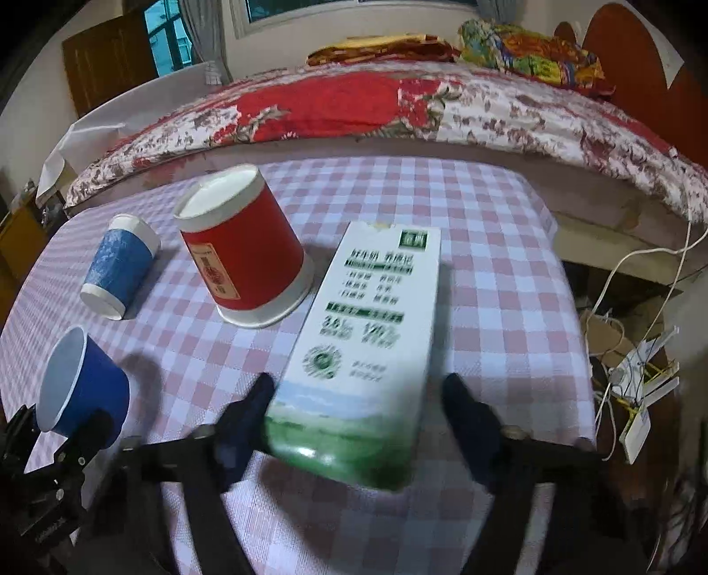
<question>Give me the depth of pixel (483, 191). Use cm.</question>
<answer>22.2 cm</answer>
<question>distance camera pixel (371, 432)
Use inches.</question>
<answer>3.1 in</answer>
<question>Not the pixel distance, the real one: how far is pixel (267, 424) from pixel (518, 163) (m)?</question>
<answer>0.369 m</answer>
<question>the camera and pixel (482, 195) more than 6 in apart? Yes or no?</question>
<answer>Yes</answer>
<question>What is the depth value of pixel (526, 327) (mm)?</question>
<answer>137 mm</answer>
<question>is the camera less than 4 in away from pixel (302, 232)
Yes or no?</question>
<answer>No</answer>
